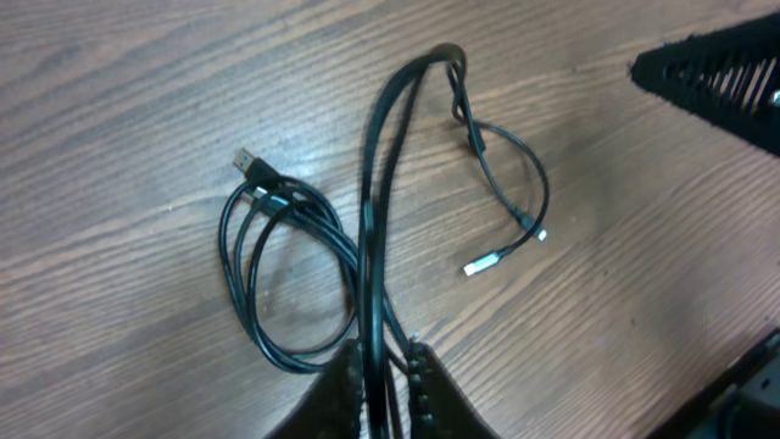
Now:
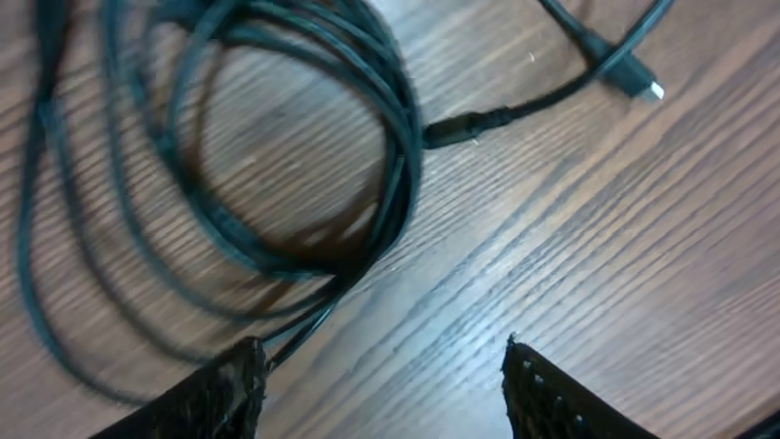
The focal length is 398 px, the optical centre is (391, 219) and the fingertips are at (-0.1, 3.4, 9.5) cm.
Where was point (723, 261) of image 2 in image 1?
[528, 395]
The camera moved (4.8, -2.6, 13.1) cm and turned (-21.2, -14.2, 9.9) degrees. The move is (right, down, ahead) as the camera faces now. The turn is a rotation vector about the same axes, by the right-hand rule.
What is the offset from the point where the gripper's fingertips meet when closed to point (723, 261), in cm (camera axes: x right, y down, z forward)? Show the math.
In image 1: (528, 395)
Lens distortion: small
With the camera's turn undone = (528, 395) rotated by (21.2, 14.2, -9.9) degrees = (652, 214)
Disparity in x = 652 - 723 = -71 px
Pixels from centre = 652 - 391 = 261 px
Depth = (focal length · move right - pixels from centre · move ahead) / disparity = (398 · 4.8 - 261 · 13.1) / (-71) = (1910.4 - 3419.1) / (-71) = -1508.7 / (-71) = 21.2 cm
Right of the camera ≈ 17.9 cm
Down from the camera ≈ 2.3 cm
From the fingertips = (right, down, depth) - fingertips = (17.9, 2.3, 21.2) - (-0.1, 3.4, 9.5) = (18.0, -1.1, 11.7) cm
Is that point where the fingertips would close? no
